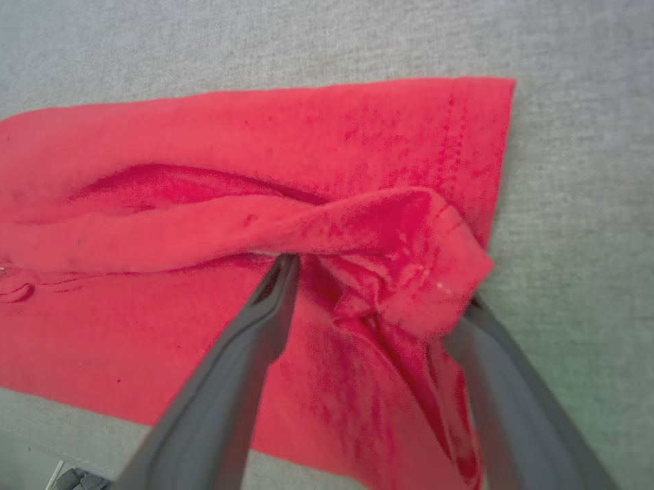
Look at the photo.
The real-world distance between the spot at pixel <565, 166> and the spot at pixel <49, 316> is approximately 0.231 metres.
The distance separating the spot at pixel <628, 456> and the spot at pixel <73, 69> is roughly 0.305 metres.
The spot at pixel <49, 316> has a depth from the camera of 0.173 metres.
